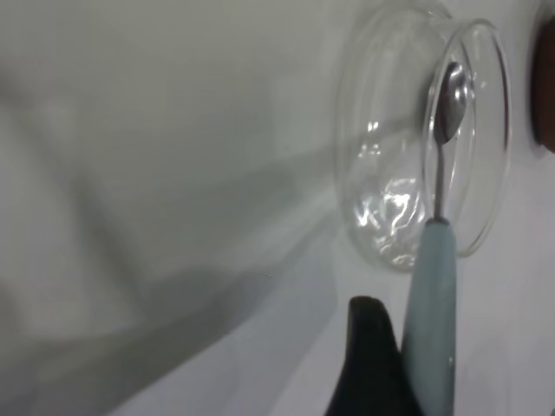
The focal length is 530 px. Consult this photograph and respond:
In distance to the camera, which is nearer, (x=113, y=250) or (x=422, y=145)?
(x=113, y=250)

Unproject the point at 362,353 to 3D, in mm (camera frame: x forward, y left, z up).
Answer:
(97, -14, -25)

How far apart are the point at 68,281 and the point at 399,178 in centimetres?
12.4

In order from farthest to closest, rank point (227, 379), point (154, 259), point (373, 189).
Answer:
point (373, 189), point (227, 379), point (154, 259)

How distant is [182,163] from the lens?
0.111 meters

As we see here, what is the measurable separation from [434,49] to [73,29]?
144mm

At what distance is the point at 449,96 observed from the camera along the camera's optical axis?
20.9cm

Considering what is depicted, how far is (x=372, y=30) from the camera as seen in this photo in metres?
0.163

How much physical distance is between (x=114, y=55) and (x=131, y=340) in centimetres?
5.5

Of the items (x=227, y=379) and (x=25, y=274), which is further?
(x=227, y=379)

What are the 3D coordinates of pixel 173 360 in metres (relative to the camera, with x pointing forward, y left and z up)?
(0.116, 0.024, -0.032)

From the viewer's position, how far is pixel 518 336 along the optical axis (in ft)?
1.133

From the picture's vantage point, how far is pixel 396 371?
0.299 ft

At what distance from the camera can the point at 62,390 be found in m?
0.096

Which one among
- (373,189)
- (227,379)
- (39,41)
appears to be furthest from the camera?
(373,189)

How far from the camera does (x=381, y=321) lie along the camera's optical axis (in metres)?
0.109

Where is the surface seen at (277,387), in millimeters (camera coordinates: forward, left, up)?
(147, 2, -48)

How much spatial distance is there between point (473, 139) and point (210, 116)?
0.159 metres

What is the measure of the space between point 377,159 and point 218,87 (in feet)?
0.241

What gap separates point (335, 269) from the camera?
0.536ft

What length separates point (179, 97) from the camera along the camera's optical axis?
109 mm

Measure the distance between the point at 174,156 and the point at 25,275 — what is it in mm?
37

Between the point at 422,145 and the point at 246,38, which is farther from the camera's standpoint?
the point at 422,145
